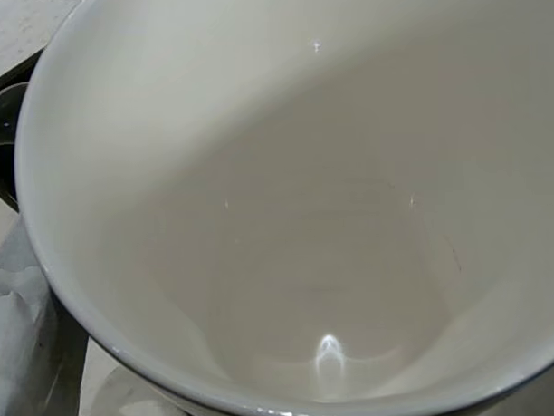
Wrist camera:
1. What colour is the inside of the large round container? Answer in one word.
White
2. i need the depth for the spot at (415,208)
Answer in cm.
14.4 cm
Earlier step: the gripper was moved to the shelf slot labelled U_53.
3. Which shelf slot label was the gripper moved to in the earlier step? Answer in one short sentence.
The gripper was moved to the slot labelled U_53.
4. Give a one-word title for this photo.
Inside
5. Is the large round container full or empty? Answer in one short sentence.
The container looks empty.
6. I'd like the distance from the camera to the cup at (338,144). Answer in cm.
14.4 cm
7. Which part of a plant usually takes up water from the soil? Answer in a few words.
The roots
